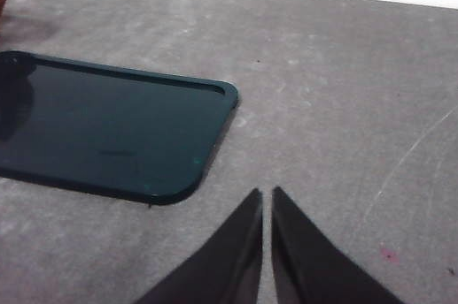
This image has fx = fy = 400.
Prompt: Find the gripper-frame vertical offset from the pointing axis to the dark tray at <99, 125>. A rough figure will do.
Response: 0.06 meters down.

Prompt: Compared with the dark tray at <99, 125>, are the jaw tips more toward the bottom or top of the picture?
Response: Bottom.

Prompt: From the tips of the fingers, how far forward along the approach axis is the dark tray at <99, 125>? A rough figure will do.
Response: 0.20 meters.

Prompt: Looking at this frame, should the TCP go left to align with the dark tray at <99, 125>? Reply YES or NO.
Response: YES.

